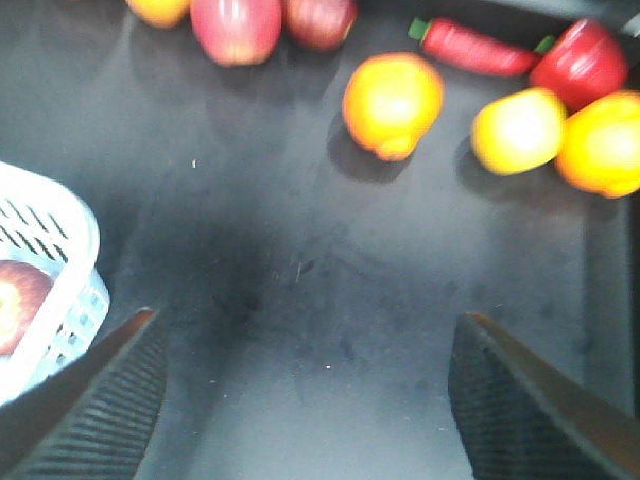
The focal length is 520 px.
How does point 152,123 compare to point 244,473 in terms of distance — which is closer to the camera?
point 244,473

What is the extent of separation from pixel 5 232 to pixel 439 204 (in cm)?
39.2

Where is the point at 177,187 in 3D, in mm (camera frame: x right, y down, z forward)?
(-139, -52, 515)

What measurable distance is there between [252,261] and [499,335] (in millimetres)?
399

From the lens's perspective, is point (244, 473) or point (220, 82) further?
point (220, 82)

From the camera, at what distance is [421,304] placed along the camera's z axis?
1.612ft

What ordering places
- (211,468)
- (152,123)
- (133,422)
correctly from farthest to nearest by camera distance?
(152,123) → (211,468) → (133,422)

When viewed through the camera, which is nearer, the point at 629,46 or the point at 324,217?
the point at 324,217

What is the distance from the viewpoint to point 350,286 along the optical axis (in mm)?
492

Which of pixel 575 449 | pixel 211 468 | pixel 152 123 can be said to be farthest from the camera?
pixel 152 123

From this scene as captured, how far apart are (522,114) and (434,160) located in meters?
0.098

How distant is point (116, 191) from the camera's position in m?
0.507

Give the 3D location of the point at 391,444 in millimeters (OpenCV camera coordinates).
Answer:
(58, 167, 441)

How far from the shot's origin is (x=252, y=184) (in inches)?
20.67

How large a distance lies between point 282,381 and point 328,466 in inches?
2.94

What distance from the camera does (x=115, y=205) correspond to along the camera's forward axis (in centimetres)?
50.1

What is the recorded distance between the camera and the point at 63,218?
0.346 m

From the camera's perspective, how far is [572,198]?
1.802ft

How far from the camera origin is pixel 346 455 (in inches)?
17.09

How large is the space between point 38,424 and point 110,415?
1.8 centimetres

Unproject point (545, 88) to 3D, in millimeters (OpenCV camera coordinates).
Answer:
(243, -164, 570)

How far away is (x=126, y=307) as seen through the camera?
46.4 cm

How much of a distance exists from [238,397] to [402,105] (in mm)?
295
